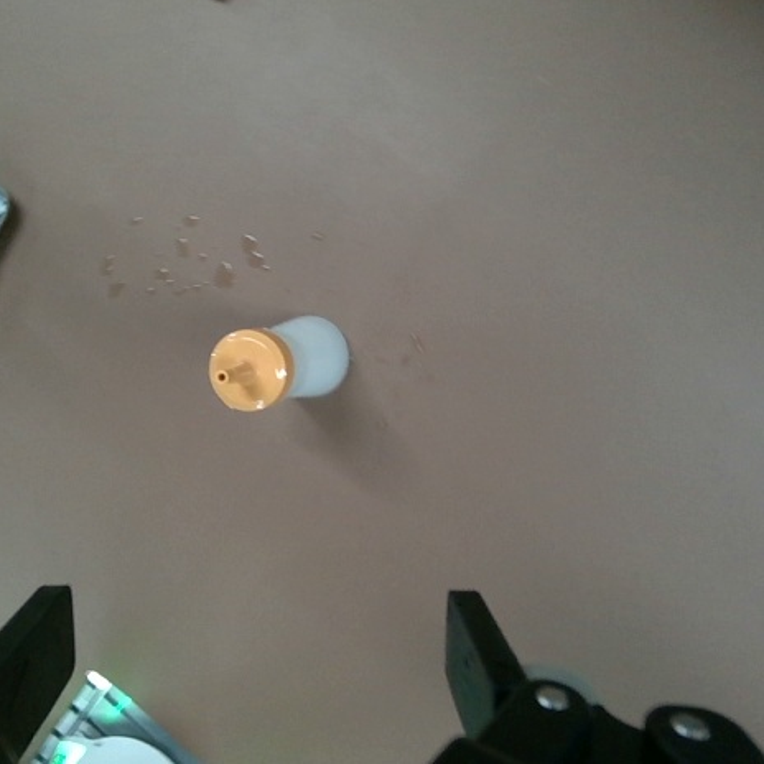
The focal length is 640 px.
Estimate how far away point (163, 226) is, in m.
0.592
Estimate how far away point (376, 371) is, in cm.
55.1
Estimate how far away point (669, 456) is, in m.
0.495
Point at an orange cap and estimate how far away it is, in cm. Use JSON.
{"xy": [249, 368], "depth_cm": 40.4}
